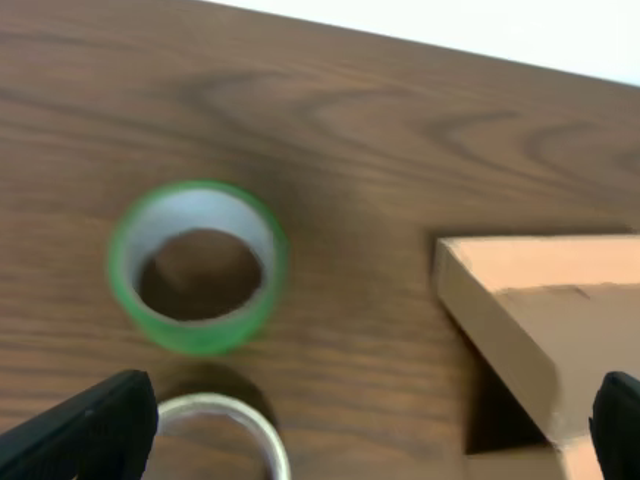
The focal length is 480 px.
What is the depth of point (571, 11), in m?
0.430
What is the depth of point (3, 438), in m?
0.066
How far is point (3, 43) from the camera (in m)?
0.334
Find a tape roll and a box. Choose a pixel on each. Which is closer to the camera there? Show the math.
Tape roll: at (193, 206), depth ≈ 28.5 cm
Box: at (583, 306), depth ≈ 33.4 cm
Comparison: 28.5 < 33.4
Answer: tape roll
